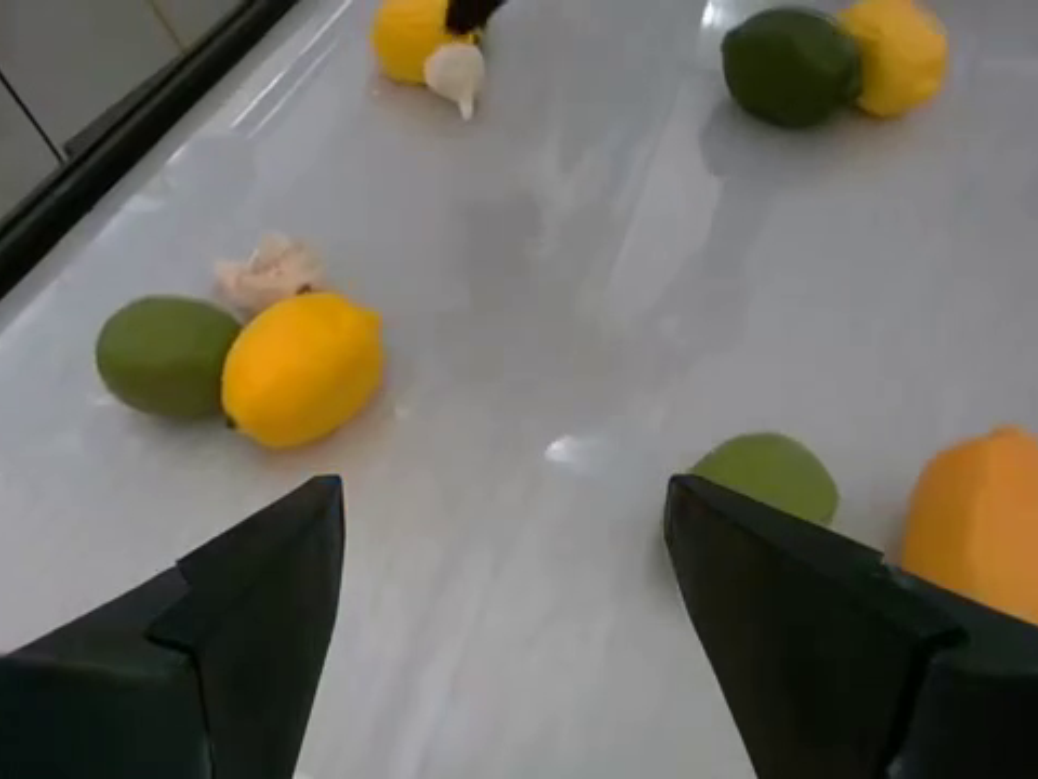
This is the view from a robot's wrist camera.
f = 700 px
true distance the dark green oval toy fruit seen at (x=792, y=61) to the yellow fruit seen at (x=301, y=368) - 29 centimetres
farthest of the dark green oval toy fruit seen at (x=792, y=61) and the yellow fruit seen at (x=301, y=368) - the dark green oval toy fruit
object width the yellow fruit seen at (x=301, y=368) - 6 centimetres
